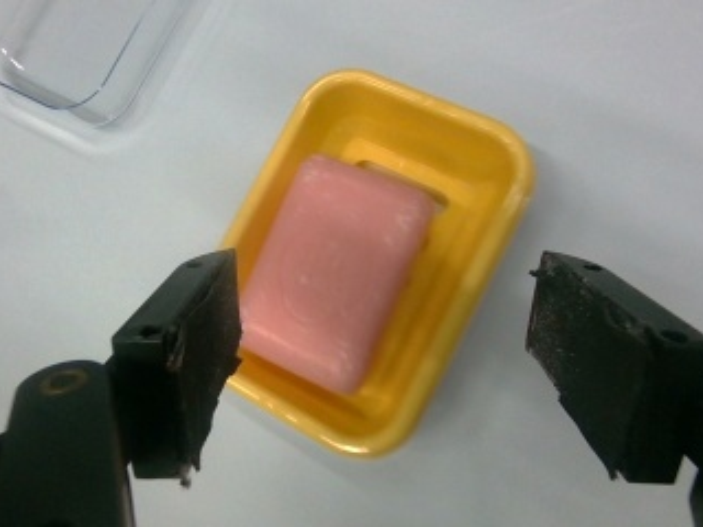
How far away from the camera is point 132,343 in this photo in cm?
6.6

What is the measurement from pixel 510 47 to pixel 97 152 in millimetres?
203

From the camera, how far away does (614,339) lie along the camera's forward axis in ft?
0.250

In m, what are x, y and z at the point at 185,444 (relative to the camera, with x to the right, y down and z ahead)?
(-0.025, 0.027, 0.071)

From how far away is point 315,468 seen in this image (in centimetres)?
19.6

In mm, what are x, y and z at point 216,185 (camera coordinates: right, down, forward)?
(-64, -37, 223)

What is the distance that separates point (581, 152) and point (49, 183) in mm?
252

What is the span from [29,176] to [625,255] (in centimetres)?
28.1

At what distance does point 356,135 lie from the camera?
20.3cm

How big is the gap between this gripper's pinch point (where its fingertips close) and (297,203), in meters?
0.069

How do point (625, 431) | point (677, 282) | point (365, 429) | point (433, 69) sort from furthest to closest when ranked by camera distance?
point (433, 69), point (677, 282), point (365, 429), point (625, 431)

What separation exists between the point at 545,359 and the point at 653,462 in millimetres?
28

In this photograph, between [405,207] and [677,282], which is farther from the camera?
[677,282]

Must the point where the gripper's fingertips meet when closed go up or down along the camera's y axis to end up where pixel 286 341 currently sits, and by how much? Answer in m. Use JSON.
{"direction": "down", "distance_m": 0.020}

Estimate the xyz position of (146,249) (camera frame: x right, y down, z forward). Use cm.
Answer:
(-9.7, -0.7, 22.3)

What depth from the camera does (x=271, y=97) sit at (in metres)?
0.226

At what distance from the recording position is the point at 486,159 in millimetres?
180

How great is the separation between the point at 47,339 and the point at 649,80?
29.3cm

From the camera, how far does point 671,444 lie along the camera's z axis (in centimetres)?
7.1

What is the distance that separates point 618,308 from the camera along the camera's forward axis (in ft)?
0.251

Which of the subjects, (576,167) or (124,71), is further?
(124,71)

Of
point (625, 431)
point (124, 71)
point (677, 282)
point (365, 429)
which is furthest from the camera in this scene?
point (124, 71)

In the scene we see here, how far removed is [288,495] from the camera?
19.6 centimetres

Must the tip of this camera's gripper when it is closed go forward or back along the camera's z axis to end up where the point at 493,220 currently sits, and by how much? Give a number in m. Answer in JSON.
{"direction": "forward", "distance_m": 0.053}

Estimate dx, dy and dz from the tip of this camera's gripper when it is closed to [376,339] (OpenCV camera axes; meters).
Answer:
(0.003, 0.019, 0.049)

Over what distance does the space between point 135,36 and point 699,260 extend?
0.914 ft

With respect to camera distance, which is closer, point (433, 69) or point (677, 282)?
point (677, 282)
